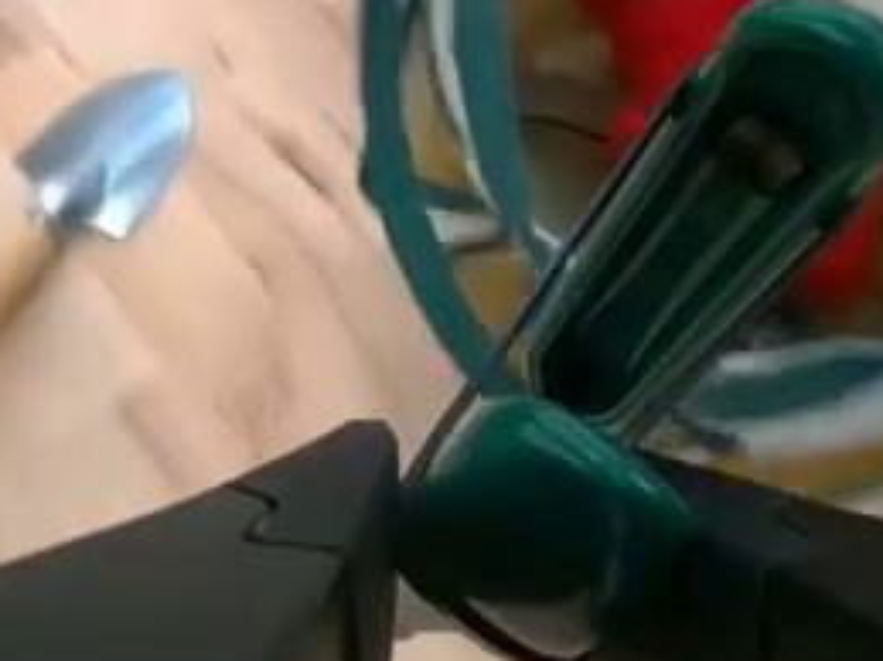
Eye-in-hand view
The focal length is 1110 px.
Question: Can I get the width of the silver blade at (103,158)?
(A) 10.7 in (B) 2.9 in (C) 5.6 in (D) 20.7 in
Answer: (B)

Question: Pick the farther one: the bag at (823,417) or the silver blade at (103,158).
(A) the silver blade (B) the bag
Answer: (A)

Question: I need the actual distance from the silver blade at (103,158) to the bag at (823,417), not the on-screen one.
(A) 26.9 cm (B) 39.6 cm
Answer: (A)

